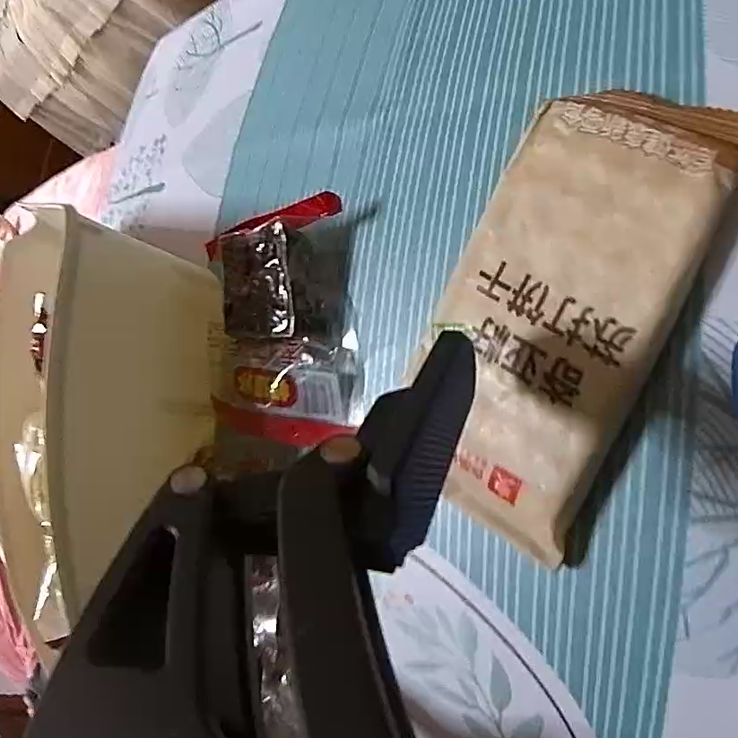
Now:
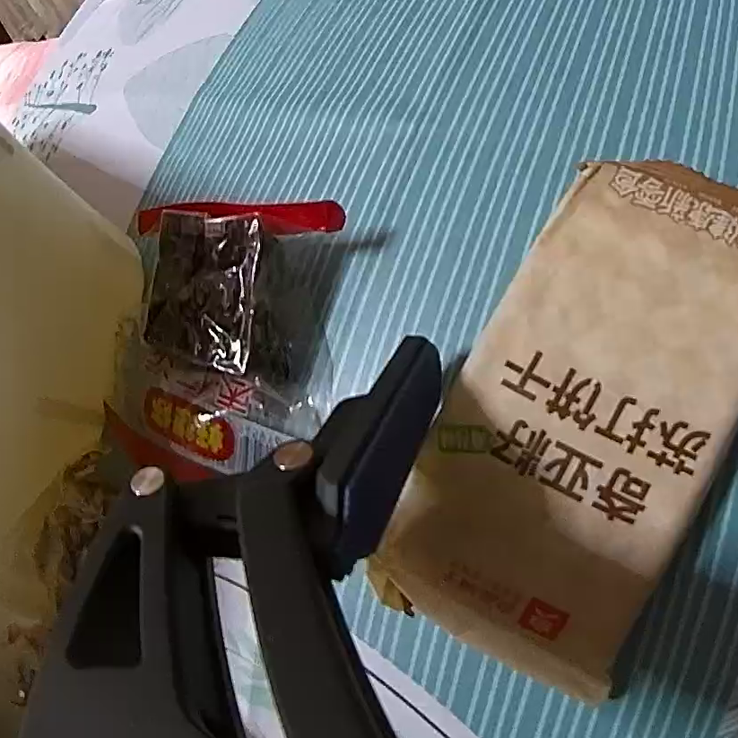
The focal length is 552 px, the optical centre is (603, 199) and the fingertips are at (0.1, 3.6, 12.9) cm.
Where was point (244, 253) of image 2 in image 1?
[276, 247]
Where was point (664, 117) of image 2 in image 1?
[560, 46]
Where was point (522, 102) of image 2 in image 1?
[455, 71]
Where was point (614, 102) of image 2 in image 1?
[520, 47]
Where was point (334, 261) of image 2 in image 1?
[347, 235]
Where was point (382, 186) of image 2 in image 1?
[369, 169]
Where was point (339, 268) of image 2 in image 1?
[350, 239]
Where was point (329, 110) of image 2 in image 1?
[326, 125]
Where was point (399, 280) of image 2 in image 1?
[392, 234]
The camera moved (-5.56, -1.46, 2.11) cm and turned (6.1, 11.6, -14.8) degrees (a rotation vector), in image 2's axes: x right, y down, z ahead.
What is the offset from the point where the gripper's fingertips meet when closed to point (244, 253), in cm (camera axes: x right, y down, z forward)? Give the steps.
Match in image 1: (276, 247)
Lens distortion: too large to triangulate
Depth ≈ 11.8 cm
Right of the camera ≈ -9.1 cm
Down from the camera ≈ 1.4 cm
Offset = (right, down, depth) - fingertips = (-9.1, 1.4, 11.8) - (0.1, 3.6, 12.9) = (-9.2, -2.2, -1.1) cm
Is that point where the fingertips would close? no
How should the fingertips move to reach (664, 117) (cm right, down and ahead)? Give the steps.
Match in image 1: (560, 46)
Lens distortion: small
Without the rotation = (560, 46) rotated by (-6.1, -11.6, 14.8) degrees = (482, 83)
Parallax in x = 482 - 664 = -182 px
Pixels from centre = 482 - 603 = -121 px
Depth = (focal length * move right - pixels from centre * move ahead) / parallax = (552 * (-5.56) - (-121) * 2.11) / (-182) = (-3069.12 - (-255.31)) / (-182) = -2813.81 / (-182) = 15.5 cm
Right of the camera = (x - centre x) * depth / focal length = (664 - 603) * 15.5 / 552 = 1.7 cm
Down from the camera = (y - centre y) * depth / focal length = (117 - 199) * 15.5 / 552 = -2.3 cm
Offset = (right, down, depth) - fingertips = (1.7, -2.3, 15.5) - (0.1, 3.6, 12.9) = (1.6, -5.9, 2.6) cm
Is that point where the fingertips would close? no
